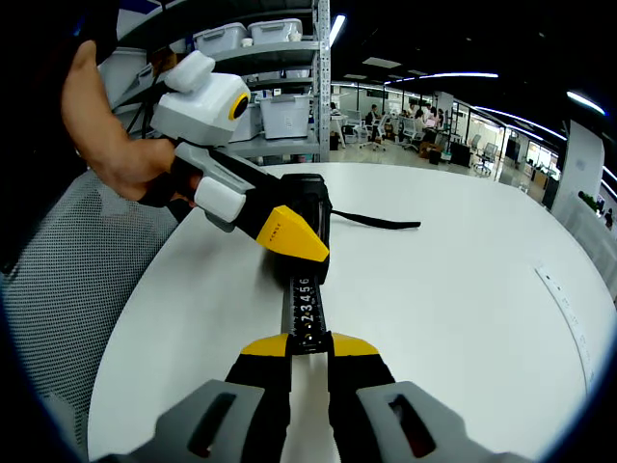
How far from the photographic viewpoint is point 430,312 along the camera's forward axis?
154 millimetres

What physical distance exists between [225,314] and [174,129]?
0.158 meters

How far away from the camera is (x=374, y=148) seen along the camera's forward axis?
406.3 cm

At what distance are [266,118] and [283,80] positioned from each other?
114.3cm

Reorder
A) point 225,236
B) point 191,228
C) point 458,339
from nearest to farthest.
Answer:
point 458,339 < point 225,236 < point 191,228

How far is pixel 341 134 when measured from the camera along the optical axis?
381.4 centimetres

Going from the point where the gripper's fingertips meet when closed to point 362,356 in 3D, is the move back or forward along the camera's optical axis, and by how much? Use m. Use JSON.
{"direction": "back", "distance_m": 0.048}

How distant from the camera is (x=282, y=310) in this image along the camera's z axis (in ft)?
0.542

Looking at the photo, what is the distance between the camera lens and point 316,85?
1175mm

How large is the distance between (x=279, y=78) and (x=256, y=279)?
222.5 centimetres

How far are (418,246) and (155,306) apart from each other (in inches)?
12.21

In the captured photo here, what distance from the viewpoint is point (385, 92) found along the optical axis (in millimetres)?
4591

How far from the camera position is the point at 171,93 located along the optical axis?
0.094 metres

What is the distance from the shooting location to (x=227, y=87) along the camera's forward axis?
4.36 inches

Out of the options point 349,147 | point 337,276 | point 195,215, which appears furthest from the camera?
point 349,147

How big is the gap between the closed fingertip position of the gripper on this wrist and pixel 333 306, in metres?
0.044

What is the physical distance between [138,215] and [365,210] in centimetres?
35.2

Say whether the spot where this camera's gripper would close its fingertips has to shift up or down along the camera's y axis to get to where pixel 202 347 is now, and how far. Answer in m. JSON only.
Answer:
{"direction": "down", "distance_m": 0.026}

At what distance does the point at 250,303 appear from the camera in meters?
0.170

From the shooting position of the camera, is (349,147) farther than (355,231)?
Yes

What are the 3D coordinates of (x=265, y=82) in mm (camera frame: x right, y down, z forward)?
(-486, -1638, 1635)

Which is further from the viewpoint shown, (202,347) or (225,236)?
(225,236)

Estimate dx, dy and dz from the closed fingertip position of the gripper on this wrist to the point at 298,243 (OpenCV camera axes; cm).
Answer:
(-1.4, -5.8, 1.7)

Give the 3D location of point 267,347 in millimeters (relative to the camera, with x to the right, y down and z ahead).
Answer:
(-21, 52, 85)

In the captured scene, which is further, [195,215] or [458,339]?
[195,215]

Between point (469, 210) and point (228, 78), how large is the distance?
437 mm

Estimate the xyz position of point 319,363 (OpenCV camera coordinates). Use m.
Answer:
(0.005, 0.088, 0.126)
